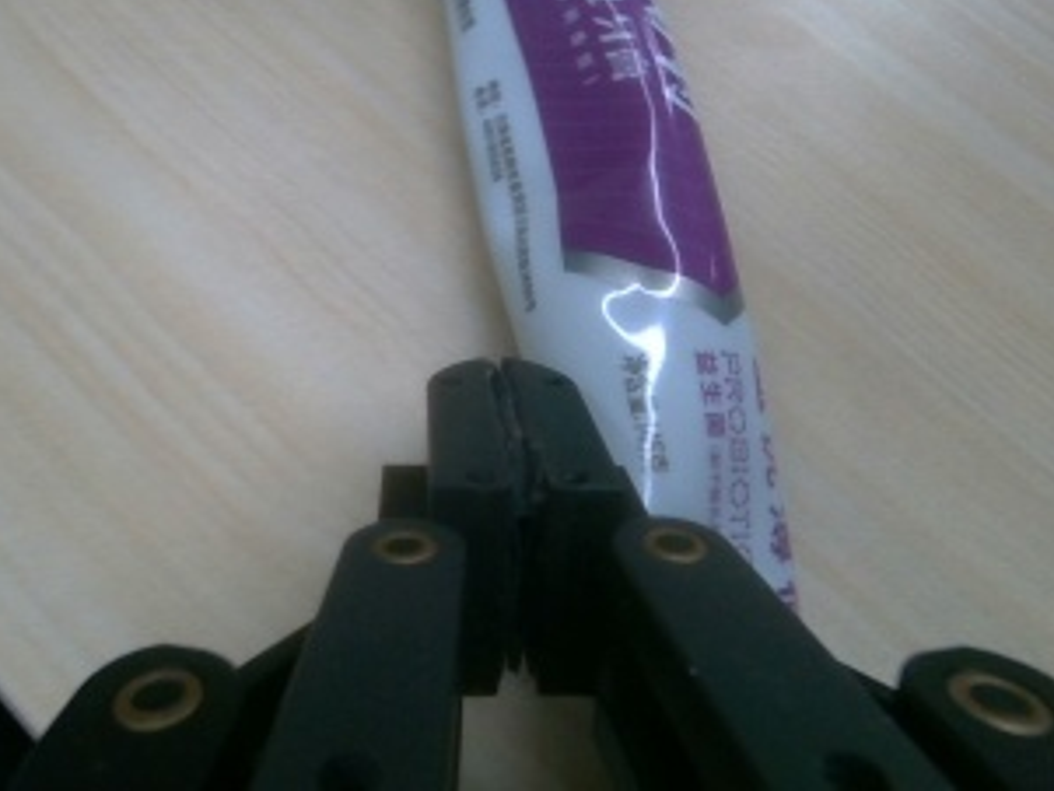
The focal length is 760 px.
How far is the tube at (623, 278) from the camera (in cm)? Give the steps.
Real size: about 3.8 cm
Edge pixels: (505, 310), (732, 249)
Size in the image = sqrt((732 - 505)^2 + (310 - 249)^2) = 235 px
Distance = focal length * real size / size in the image = 760 * 3.8 / 235 = 12.3 cm
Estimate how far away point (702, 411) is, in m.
0.095
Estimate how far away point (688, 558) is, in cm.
6.8
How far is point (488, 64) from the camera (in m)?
0.131
